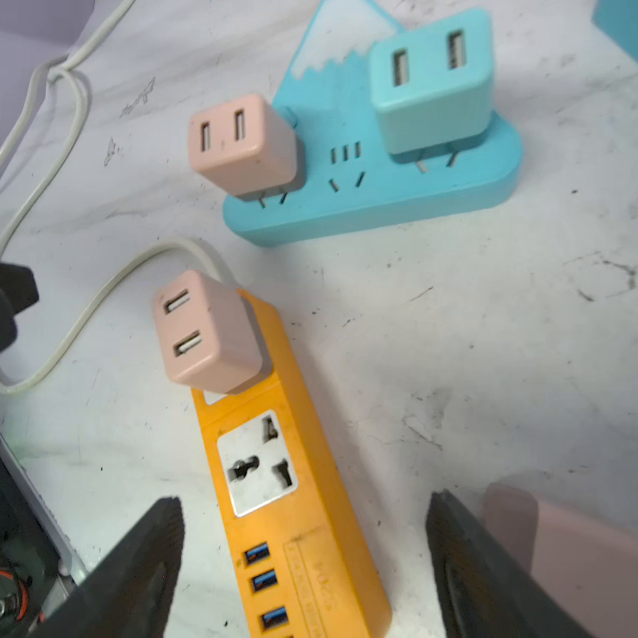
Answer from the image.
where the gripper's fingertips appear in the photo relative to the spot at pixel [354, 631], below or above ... above
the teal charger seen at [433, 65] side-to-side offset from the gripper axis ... right by 1.8 inches
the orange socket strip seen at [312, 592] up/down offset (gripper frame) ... down by 2.6 inches
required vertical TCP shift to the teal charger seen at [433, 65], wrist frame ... up by 4.0 inches
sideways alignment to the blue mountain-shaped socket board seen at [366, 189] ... right by 1.3 inches
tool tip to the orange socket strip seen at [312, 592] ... 2.7 inches
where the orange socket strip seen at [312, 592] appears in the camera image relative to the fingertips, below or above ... below
